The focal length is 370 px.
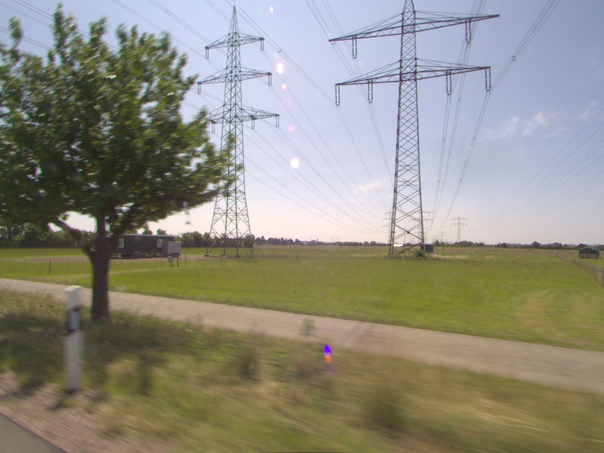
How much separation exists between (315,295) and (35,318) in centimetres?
1055

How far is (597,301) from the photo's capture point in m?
15.4

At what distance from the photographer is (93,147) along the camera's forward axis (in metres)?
6.84

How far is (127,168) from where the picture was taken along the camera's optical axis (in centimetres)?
716

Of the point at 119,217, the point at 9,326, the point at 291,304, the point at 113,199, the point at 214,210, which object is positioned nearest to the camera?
the point at 9,326

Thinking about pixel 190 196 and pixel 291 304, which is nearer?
pixel 190 196

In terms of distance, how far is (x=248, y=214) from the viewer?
66.3 m

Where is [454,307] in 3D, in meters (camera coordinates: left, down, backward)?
(-5.65, 2.89, -13.60)

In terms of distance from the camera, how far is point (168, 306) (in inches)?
532

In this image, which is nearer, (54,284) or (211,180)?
(211,180)

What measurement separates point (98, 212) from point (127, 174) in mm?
943

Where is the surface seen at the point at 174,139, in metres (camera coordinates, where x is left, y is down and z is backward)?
(2.74, -1.80, -8.04)

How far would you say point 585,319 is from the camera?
1223 centimetres

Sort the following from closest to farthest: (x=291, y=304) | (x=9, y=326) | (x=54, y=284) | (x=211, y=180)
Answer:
(x=9, y=326)
(x=211, y=180)
(x=291, y=304)
(x=54, y=284)

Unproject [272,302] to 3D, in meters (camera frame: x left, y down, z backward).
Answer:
(1.13, 2.78, -14.08)

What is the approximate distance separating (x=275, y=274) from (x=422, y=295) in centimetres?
1315

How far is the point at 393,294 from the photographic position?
647 inches

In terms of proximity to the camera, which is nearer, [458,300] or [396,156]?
[458,300]

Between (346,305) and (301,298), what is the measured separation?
2260 millimetres

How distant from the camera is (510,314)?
12.7 meters

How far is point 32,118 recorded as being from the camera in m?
6.51

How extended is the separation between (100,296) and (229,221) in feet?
195

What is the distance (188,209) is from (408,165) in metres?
49.0
